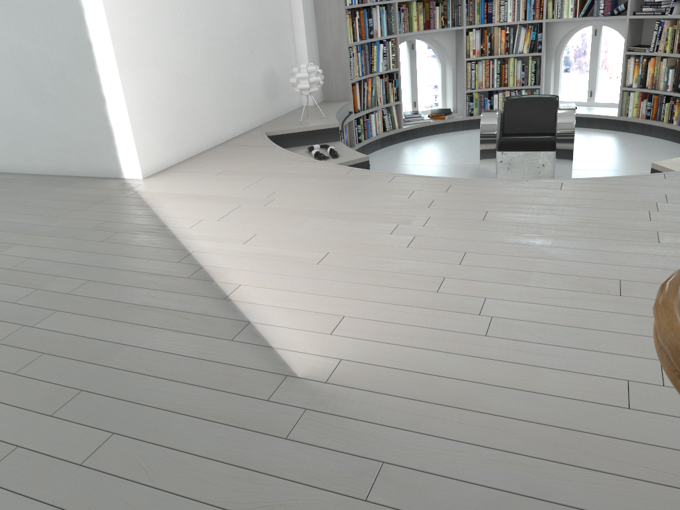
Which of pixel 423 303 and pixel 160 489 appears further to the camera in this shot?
pixel 423 303

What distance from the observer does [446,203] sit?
3233mm

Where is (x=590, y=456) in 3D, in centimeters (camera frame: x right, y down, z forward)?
(63, 55, 148)

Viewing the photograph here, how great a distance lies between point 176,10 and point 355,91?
2.60m

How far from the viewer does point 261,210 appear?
3.39 metres

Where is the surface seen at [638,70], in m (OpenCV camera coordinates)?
(3.33, -1.86, 6.57)

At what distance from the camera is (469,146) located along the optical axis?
6.91 meters

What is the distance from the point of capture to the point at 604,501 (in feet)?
4.42

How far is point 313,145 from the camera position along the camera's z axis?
17.4 ft

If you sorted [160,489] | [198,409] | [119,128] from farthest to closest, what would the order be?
[119,128], [198,409], [160,489]

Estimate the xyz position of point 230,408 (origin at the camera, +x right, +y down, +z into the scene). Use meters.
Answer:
(-0.33, 0.52, 1.77)

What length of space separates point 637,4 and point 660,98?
3.52 ft

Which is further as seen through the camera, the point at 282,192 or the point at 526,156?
the point at 526,156

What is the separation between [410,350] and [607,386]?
60 centimetres

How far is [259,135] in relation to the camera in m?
5.24

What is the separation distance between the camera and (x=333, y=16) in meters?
6.19

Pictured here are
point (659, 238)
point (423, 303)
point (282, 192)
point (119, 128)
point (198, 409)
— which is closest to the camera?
point (198, 409)

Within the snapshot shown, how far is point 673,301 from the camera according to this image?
2.45 feet

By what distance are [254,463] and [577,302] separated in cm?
130

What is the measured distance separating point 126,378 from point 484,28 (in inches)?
258

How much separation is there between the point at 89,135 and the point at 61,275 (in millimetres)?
1831

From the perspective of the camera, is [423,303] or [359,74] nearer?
[423,303]

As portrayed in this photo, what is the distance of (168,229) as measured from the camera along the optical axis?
10.6 ft
